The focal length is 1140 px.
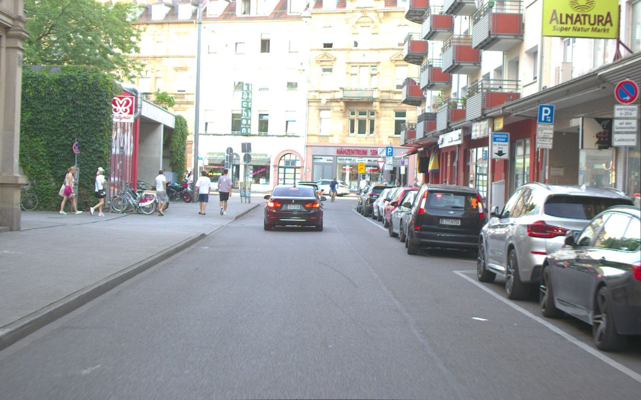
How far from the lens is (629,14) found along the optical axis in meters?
24.2

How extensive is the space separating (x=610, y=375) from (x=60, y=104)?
118 feet

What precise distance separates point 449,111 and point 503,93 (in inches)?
789

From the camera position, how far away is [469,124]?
48009 millimetres

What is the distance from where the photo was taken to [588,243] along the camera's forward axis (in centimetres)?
1285

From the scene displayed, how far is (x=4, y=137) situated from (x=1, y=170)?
75cm

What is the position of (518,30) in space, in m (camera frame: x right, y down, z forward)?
(7.14, -5.87, 40.88)

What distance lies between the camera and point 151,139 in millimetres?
61681

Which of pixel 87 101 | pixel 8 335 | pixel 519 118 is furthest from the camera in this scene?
pixel 87 101

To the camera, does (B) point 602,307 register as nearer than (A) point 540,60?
Yes

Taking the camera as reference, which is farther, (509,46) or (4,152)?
(509,46)

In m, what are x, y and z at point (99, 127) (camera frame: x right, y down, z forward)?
(-8.30, -2.59, 43.36)

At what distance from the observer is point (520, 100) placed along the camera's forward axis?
37.0 m

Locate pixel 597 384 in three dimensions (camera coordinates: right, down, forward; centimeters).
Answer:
(227, 153, 930)

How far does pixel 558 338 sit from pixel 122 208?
1342 inches

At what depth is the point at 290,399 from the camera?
26.6 ft

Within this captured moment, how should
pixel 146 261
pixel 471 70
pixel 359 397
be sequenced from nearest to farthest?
pixel 359 397 → pixel 146 261 → pixel 471 70

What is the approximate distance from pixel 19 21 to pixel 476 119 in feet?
75.6

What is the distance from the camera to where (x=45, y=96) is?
4336cm

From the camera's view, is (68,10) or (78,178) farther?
(68,10)

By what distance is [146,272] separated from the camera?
18.4m

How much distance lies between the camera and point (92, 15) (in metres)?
55.0

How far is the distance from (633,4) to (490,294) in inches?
567
